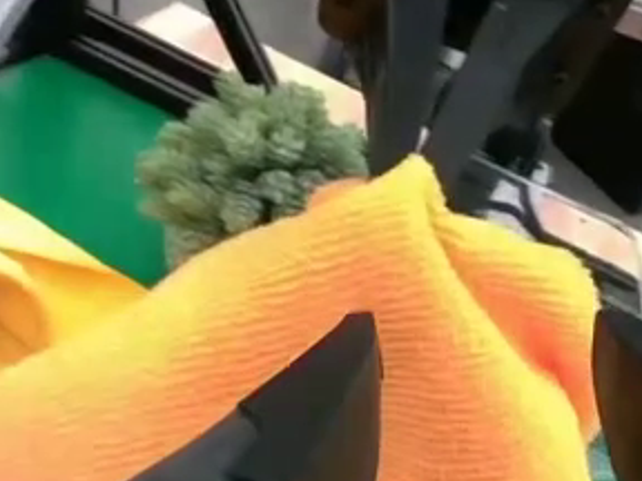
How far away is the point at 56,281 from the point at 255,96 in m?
0.151

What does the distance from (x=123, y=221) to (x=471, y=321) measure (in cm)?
43.1

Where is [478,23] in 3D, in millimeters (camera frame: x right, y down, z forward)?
(38, -53, 172)

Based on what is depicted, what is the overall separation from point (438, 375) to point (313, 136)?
29.8 cm

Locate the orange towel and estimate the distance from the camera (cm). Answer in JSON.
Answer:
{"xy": [438, 393], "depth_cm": 12.6}

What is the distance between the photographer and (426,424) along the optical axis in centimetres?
12.7

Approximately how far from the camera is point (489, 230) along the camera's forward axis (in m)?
0.135

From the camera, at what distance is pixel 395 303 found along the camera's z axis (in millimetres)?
126

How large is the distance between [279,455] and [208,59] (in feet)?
2.216

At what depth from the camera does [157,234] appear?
0.526 meters

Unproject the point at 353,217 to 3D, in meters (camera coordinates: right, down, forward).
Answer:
(0.006, -0.004, 0.129)

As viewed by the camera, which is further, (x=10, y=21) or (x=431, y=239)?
(x=10, y=21)

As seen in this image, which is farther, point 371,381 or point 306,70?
point 306,70

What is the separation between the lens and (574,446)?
130 millimetres

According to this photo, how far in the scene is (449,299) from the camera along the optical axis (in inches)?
4.99

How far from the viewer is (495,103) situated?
153 millimetres

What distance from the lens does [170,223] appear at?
0.409m

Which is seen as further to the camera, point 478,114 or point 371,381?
point 478,114
